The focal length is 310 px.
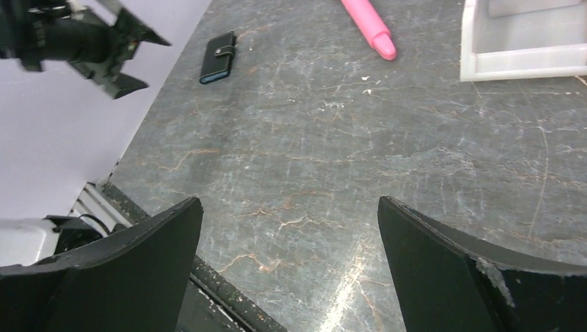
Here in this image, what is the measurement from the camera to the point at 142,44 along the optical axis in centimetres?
73.6

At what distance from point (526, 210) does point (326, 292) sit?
8.90 inches

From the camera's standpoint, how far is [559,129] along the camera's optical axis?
0.304 meters

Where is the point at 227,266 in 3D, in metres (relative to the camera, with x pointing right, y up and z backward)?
(-0.096, -0.147, -0.444)

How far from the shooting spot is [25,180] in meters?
0.644

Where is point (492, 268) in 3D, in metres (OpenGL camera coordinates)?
(0.043, -0.022, -0.066)

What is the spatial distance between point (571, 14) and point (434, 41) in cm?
13.6

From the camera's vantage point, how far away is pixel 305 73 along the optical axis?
50.4 centimetres

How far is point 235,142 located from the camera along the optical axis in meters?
0.528

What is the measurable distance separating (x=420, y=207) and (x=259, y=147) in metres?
0.261

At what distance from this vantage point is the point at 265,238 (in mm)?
429

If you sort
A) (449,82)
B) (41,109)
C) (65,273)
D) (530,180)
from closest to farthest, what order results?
(65,273)
(530,180)
(449,82)
(41,109)

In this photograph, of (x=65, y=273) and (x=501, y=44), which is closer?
(x=65, y=273)

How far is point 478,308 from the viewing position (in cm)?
7.0

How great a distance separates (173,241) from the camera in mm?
114

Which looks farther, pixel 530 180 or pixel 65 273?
pixel 530 180

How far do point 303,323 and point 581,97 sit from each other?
0.382 meters

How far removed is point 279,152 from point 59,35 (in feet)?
1.048

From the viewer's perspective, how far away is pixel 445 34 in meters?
0.403

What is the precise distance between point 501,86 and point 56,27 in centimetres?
53.7

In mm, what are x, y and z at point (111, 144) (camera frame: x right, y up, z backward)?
(-455, 53, -754)

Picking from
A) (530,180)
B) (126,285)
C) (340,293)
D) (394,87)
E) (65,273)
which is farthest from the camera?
(394,87)

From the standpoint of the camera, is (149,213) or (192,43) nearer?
(149,213)
